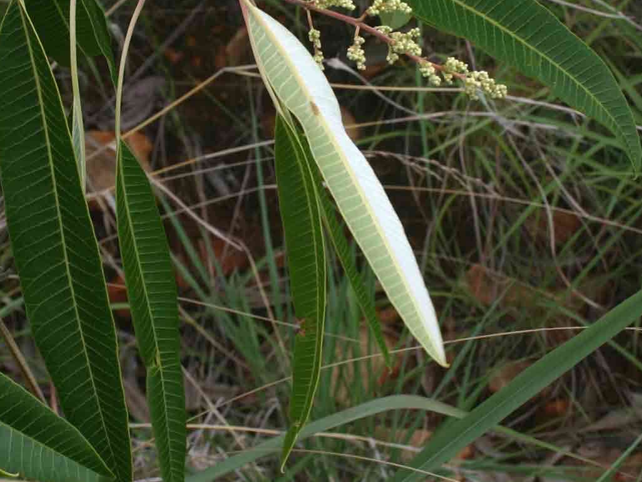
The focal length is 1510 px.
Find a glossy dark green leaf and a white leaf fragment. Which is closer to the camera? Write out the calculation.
Glossy dark green leaf: at (58, 247), depth ≈ 46.4 cm
White leaf fragment: at (345, 174), depth ≈ 39.5 cm
Depths: 39.5 < 46.4
Closer: white leaf fragment
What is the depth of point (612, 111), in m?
0.48
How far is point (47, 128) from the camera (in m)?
0.47
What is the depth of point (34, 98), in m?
0.47
